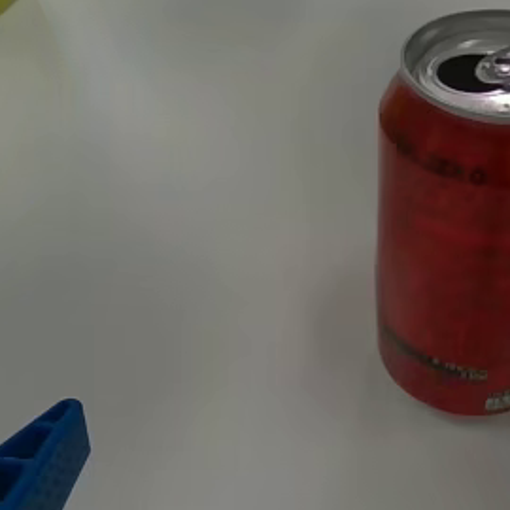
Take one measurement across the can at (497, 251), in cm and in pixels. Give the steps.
True span ≈ 12.9 cm
Opposite edges: (493, 413), (503, 11)
Span in pixels = √((503 - 493)² + (413 - 11)²) = 402 px
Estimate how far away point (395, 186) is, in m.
0.204
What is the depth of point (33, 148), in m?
0.374
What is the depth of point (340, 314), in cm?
29.2
